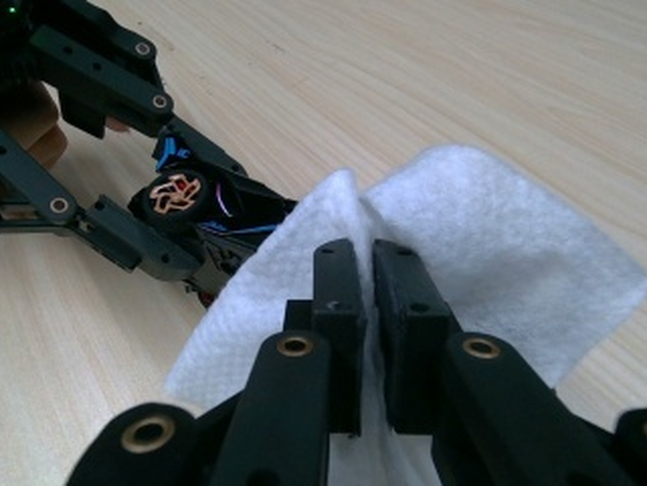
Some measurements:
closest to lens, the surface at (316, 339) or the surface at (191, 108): the surface at (316, 339)
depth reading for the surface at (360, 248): 9.9 centimeters
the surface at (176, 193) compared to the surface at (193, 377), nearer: the surface at (193, 377)
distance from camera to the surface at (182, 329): 18.1 centimeters
